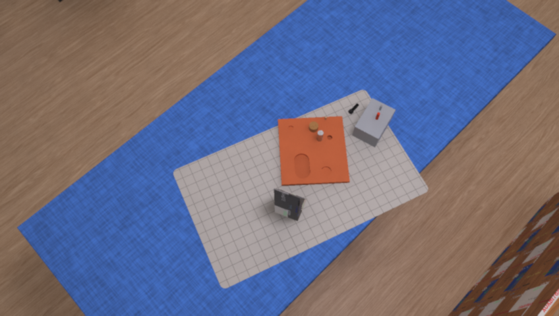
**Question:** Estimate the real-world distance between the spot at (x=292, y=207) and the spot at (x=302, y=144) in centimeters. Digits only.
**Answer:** 20.4

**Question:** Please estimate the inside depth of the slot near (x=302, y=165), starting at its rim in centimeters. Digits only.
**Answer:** 0.6

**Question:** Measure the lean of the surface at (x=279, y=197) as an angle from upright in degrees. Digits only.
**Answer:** 0

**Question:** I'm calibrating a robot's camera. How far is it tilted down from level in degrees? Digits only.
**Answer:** 66

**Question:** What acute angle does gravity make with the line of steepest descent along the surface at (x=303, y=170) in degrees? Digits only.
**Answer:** 90

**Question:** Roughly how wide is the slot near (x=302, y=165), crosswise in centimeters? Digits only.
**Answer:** 3.6

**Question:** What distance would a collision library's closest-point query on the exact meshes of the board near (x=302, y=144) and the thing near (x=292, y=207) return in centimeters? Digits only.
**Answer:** 1.1

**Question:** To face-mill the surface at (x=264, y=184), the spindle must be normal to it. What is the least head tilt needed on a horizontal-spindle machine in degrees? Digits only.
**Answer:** 90

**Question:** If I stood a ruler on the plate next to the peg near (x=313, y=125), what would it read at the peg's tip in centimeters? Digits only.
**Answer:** 1.5

